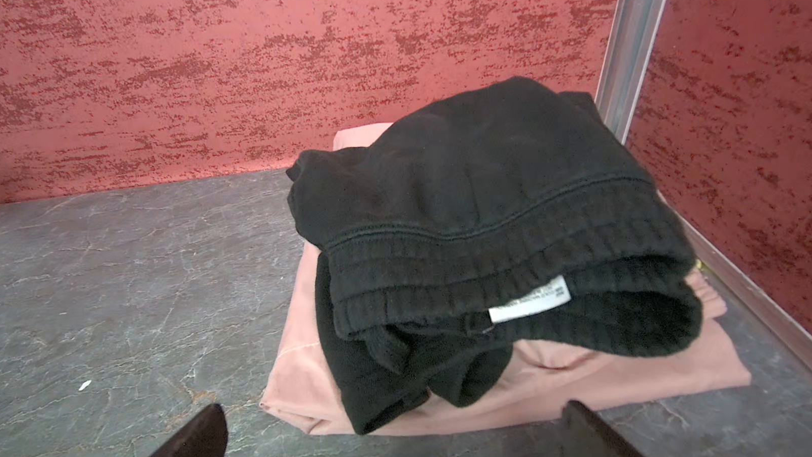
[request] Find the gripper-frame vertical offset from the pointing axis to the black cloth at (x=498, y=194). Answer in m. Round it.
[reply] Up: 0.02 meters.
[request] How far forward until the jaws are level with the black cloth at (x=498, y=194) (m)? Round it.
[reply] Approximately 0.11 meters.
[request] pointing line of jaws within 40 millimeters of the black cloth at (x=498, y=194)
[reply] No.
